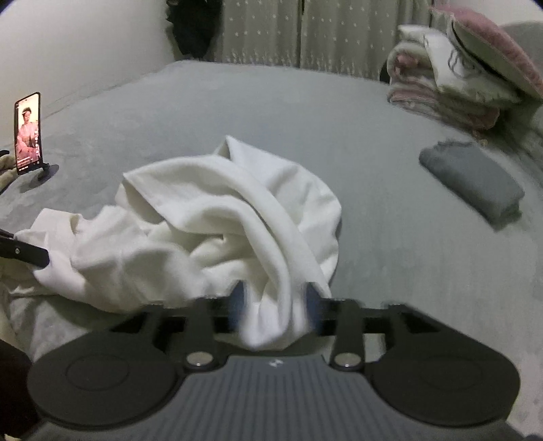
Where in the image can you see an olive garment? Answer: not in view
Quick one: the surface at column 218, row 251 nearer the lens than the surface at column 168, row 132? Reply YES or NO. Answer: YES
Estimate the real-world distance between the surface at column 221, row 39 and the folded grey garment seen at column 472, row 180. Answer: 261.5 cm
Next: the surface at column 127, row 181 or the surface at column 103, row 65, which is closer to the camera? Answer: the surface at column 127, row 181
